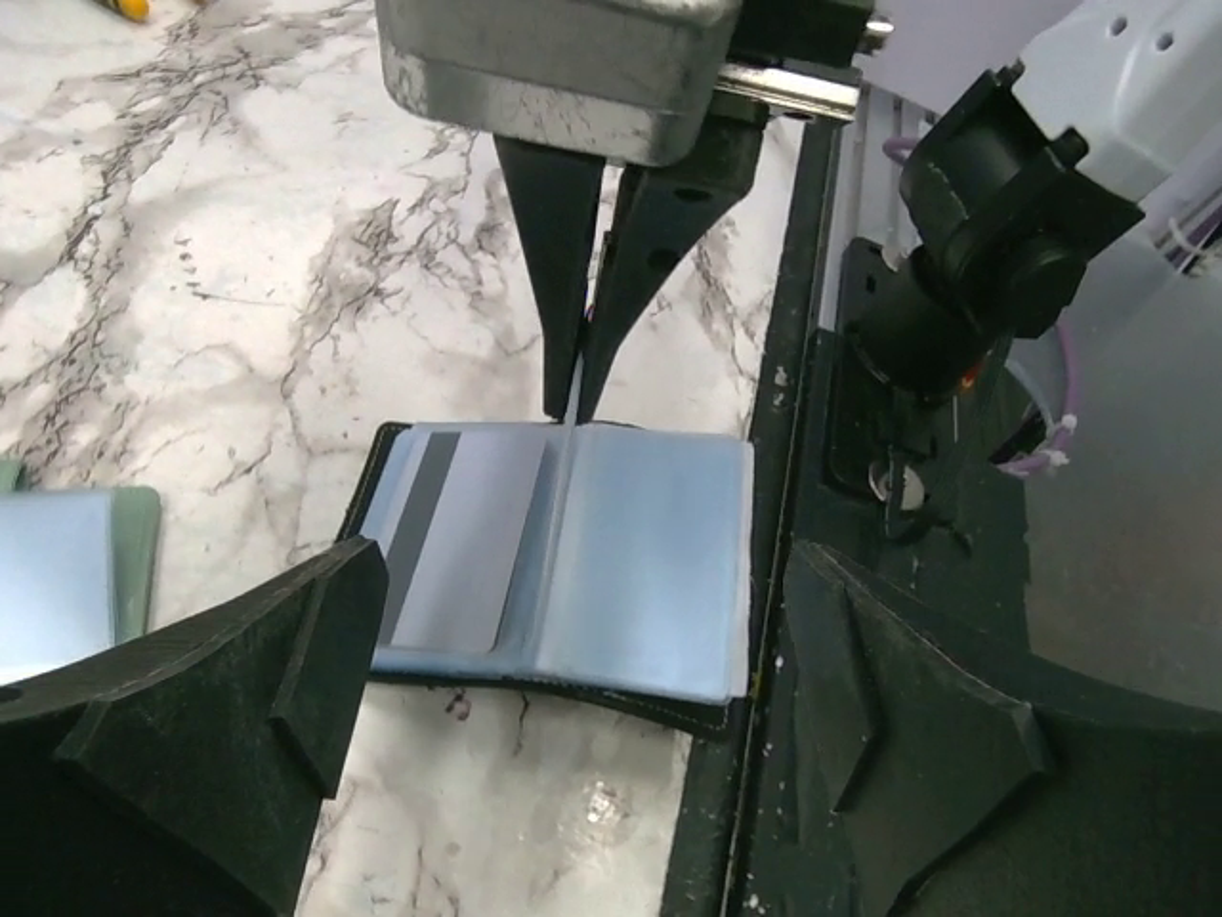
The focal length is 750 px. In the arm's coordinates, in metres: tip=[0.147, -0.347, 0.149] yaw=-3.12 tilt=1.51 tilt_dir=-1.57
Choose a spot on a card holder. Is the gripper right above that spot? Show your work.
Card holder: at (367, 514)
Going straight down, the gripper lands at: (491, 750)
Error right in the picture: about -0.054 m
Error up in the picture: about 0.074 m
Picture right, in the arm's axes = (cos(yaw), sin(yaw)) = (cos(-3.12), sin(-3.12)) = (-1.000, -0.022)
Picture up, in the arm's axes = (-sin(yaw), cos(yaw)) = (0.022, -1.000)
Move = error right * picture right + error up * picture up = -0.054 * (-1.000, -0.022) + 0.074 * (0.022, -1.000) = (0.056, -0.073) m
Goal = tip + move = (0.147, -0.347) + (0.056, -0.073) = (0.203, -0.420) m
Distance to move = sqrt(0.056^2 + (-0.073)^2) = 0.092 m
Lined up (within 0.02 m)? 0.092 >= 0.02, so no
